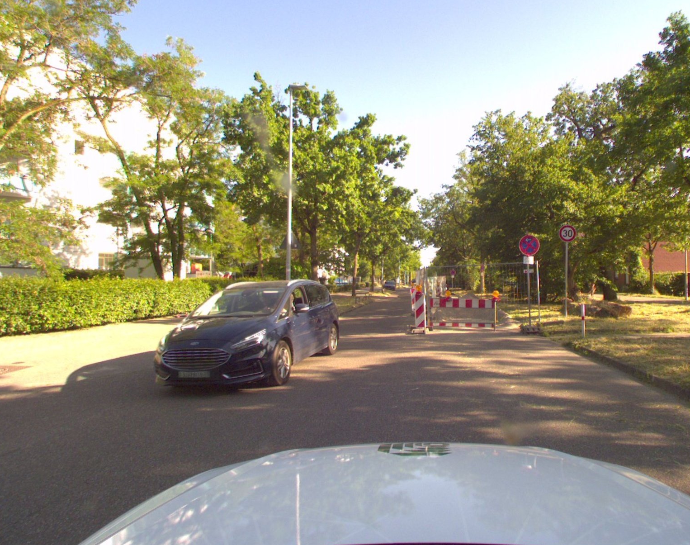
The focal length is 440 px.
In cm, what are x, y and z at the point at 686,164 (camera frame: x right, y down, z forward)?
(1241, -388, 1432)

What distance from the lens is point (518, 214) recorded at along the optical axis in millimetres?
19983

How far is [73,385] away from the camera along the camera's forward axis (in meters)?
7.91

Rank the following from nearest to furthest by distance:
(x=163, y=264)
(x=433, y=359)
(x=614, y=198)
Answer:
(x=433, y=359)
(x=614, y=198)
(x=163, y=264)

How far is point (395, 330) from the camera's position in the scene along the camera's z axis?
44.8ft

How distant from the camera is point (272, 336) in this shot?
23.1 feet

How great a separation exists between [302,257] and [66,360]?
31.7 metres

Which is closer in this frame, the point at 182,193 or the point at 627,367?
the point at 627,367

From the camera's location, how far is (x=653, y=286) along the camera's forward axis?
31046 millimetres

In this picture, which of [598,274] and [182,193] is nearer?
[598,274]

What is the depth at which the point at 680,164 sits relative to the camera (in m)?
13.2

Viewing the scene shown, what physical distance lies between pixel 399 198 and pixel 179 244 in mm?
16156

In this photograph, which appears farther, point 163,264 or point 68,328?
point 163,264

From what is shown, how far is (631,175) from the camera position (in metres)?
22.1

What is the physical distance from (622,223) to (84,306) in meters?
20.5

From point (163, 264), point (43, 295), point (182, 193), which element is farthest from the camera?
point (163, 264)

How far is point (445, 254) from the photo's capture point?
64.8 meters

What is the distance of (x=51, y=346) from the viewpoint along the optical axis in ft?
39.1

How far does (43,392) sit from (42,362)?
277 centimetres

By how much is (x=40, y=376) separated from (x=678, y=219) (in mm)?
22500

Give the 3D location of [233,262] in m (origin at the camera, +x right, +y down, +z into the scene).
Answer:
(-17.70, -1.60, 76.47)

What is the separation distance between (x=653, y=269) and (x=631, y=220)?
1698 cm

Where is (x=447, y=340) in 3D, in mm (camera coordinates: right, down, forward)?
(2676, 1718, 10901)
